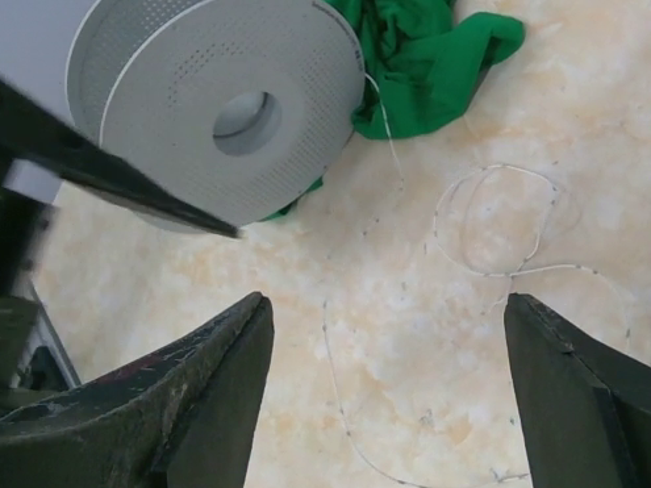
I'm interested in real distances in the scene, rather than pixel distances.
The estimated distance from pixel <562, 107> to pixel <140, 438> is 13.9 in.
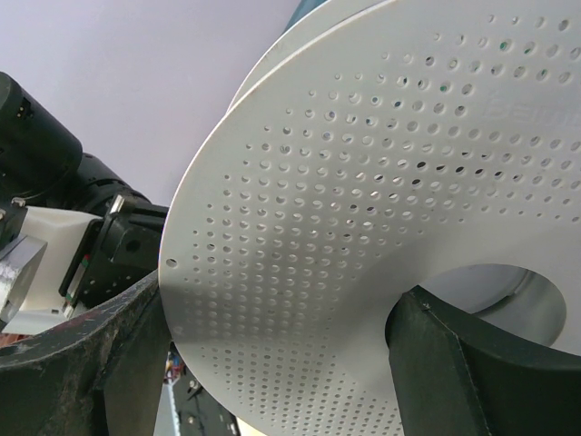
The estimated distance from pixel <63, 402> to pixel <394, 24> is 3.7 in.
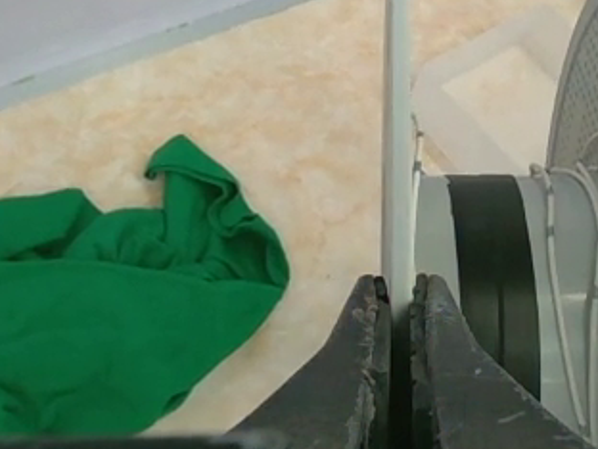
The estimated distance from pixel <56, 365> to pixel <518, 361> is 14.9 in.
